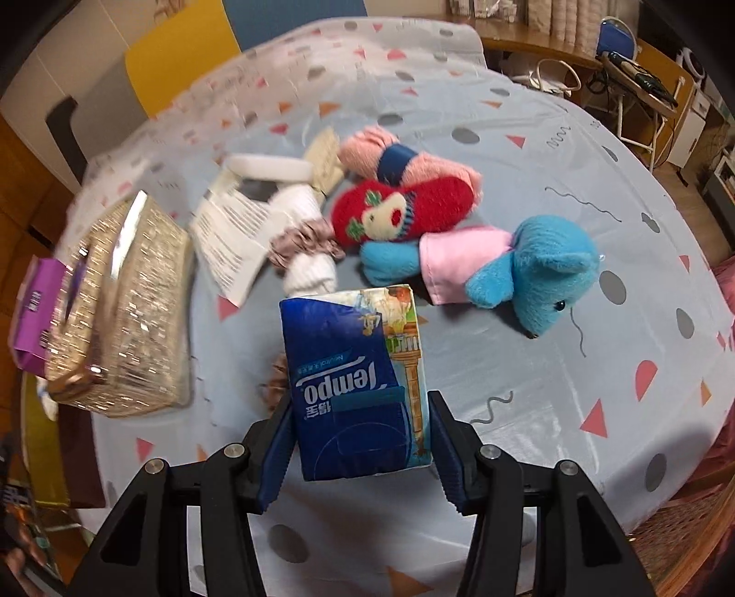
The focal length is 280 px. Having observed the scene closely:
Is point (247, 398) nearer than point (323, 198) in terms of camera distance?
Yes

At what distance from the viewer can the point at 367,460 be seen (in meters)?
0.092

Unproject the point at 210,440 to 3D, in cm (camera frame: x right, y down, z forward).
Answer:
(-10.7, 8.5, 16.8)

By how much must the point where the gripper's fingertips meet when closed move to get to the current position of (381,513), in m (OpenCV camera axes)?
(0.011, 0.073, 0.005)

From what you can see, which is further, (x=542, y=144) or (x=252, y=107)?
(x=252, y=107)

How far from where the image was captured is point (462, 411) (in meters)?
0.149

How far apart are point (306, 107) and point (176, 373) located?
333mm

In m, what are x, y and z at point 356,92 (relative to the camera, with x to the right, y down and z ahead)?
(-0.006, -0.289, 0.272)

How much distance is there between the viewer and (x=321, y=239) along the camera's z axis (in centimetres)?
18.2

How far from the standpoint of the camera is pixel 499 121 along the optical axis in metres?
0.236

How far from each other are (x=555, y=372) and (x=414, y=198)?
0.141 metres

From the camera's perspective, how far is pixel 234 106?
0.354 metres

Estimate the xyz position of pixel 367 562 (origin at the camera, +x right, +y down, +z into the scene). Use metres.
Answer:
(0.004, 0.142, 0.121)

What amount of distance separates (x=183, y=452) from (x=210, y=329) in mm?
101

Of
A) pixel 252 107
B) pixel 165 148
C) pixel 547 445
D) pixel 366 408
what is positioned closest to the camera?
pixel 366 408

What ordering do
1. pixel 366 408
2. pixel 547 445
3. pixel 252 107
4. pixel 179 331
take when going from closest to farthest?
pixel 366 408
pixel 547 445
pixel 179 331
pixel 252 107

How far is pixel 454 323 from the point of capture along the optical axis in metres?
0.169

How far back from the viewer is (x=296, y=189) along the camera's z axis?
207 millimetres

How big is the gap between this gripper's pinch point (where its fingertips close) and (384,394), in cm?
3.6

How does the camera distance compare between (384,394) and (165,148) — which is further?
(165,148)

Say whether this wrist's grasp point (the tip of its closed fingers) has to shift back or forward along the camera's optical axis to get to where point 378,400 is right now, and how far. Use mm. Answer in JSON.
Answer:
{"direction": "back", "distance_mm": 34}

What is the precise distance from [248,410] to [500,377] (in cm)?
16.2

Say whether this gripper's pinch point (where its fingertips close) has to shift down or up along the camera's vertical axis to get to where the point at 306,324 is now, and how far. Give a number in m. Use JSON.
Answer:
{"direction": "up", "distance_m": 0.035}

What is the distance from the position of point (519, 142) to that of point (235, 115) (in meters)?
0.433

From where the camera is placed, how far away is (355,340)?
0.098 m

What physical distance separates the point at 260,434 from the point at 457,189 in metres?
0.171

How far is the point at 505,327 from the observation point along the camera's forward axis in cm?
16.2
